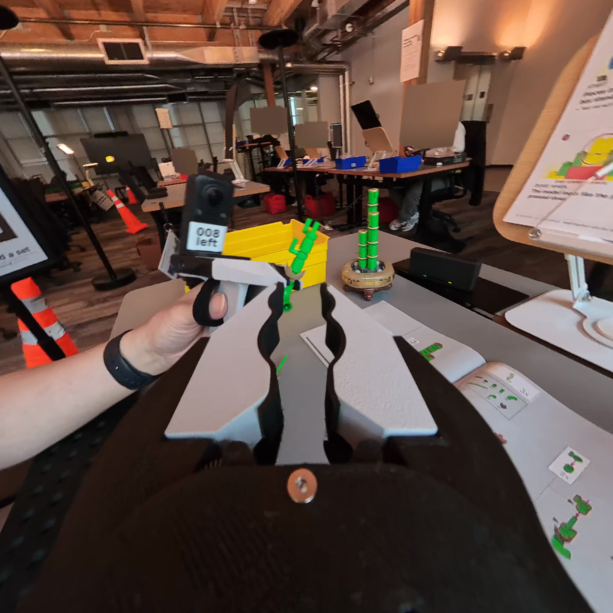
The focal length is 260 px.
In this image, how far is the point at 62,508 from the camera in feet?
0.720

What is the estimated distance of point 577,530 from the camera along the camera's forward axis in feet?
0.617

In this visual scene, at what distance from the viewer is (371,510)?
0.047 m

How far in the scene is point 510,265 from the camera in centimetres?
204.3

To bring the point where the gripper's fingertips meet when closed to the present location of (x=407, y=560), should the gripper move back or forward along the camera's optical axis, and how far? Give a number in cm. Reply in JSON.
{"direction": "back", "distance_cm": 11.2}

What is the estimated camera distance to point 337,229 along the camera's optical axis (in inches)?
132.40

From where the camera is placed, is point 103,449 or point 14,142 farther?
point 14,142

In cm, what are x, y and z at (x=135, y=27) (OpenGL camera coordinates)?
(-301.7, 491.6, -453.9)

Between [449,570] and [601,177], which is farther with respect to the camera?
[601,177]

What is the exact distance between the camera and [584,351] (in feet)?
1.064

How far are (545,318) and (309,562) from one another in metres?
0.497

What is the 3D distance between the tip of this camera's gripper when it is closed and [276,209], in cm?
467.2

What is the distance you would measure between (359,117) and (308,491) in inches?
110.81

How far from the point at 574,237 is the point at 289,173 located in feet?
14.710

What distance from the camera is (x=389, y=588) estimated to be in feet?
0.127

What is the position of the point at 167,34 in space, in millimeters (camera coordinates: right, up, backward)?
(-2593, 5071, -4786)

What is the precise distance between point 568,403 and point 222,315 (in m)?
0.363

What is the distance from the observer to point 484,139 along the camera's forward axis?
233.9 cm

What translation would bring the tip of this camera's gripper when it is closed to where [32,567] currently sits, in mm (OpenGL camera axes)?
(-199, -204, -35)

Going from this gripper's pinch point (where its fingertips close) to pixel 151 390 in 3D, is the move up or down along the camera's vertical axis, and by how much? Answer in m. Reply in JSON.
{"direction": "down", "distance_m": 0.037}

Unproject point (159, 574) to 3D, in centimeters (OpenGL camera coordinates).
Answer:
(-2.3, -4.2, -4.0)

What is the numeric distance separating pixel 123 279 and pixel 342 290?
2.712 metres

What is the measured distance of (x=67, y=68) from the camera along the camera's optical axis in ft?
14.468

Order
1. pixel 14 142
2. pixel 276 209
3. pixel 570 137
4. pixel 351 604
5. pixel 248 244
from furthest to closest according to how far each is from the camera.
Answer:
pixel 14 142 > pixel 276 209 > pixel 248 244 > pixel 570 137 > pixel 351 604

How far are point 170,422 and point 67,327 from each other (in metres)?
2.617

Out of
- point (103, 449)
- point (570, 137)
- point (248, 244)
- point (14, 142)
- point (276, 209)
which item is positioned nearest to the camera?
point (103, 449)
